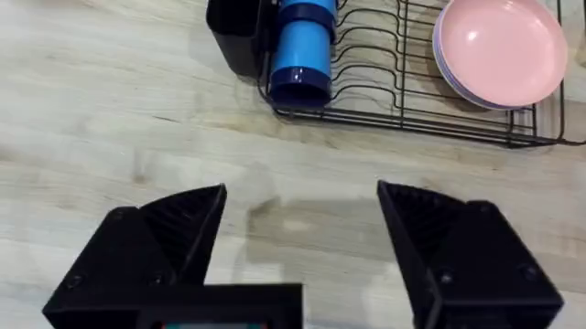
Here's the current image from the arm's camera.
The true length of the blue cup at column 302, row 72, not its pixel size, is 9.9 centimetres.
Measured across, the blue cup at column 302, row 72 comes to 6.6 centimetres.
